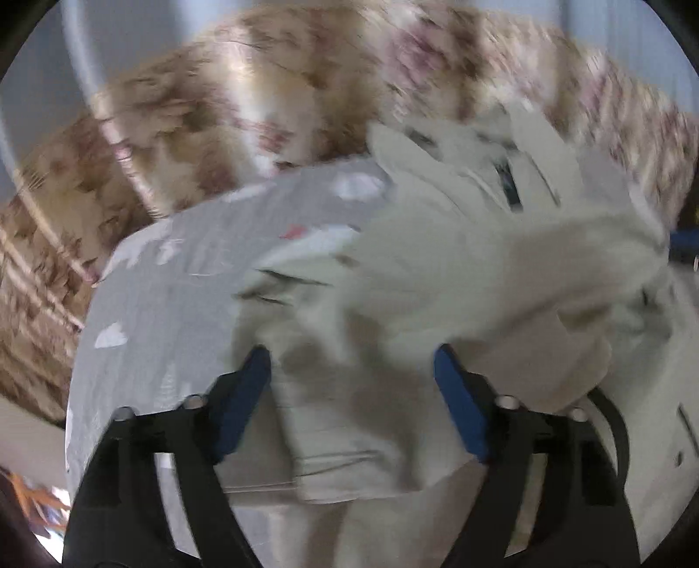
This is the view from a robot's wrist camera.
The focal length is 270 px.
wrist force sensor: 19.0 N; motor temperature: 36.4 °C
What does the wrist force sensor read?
The wrist force sensor reads 19.0 N.

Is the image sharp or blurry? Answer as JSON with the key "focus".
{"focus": "blurry"}

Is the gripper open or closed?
It's open.

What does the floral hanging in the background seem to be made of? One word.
Fabric

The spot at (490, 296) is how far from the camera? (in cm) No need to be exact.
~16 cm

